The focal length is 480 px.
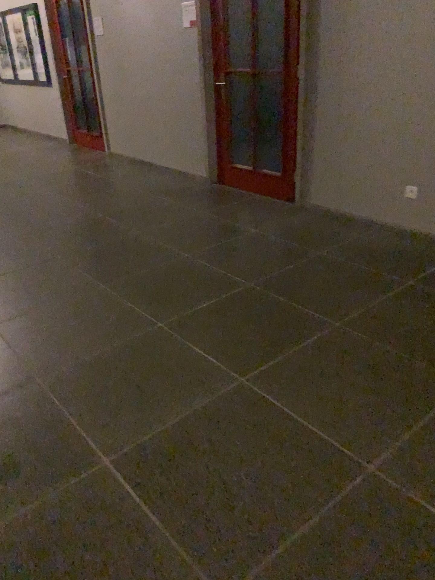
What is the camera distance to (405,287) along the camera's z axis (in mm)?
2846

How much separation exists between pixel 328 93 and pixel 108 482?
323 centimetres

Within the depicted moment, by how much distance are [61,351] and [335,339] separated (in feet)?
4.59

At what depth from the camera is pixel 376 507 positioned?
1.56m

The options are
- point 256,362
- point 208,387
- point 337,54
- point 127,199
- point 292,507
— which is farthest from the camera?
point 127,199

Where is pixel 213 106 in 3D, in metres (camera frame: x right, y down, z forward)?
(-0.04, -1.83, 4.97)

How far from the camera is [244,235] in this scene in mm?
3789

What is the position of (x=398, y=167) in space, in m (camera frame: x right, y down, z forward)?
(1.32, -0.84, 3.49)

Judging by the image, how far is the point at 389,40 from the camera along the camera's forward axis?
3240 mm

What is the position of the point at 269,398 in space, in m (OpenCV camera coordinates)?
(0.23, 0.49, 2.06)

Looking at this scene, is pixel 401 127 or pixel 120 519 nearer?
pixel 120 519

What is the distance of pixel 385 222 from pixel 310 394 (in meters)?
2.11

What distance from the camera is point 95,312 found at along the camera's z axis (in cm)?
281

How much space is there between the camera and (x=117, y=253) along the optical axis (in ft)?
11.8

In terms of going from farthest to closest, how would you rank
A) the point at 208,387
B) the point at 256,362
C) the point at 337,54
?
1. the point at 337,54
2. the point at 256,362
3. the point at 208,387

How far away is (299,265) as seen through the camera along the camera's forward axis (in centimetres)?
325

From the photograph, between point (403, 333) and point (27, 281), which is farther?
point (27, 281)

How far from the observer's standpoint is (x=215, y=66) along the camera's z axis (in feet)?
15.8

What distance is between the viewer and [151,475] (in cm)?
172

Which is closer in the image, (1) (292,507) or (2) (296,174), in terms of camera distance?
(1) (292,507)

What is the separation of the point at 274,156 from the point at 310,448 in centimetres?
329

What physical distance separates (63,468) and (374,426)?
3.91 feet

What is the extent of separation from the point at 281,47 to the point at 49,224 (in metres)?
2.50
